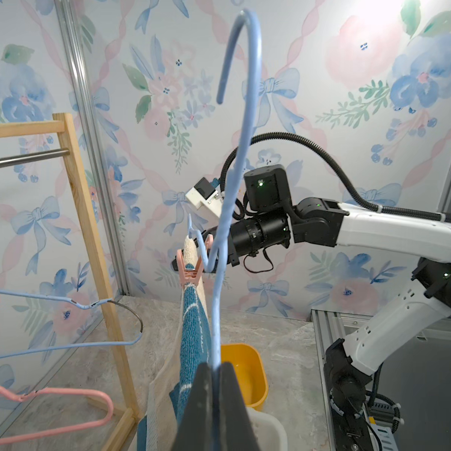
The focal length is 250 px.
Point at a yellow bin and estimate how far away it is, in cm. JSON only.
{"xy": [241, 354], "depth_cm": 68.2}
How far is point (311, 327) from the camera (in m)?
0.825
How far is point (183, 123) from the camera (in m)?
0.748
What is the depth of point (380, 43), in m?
0.578
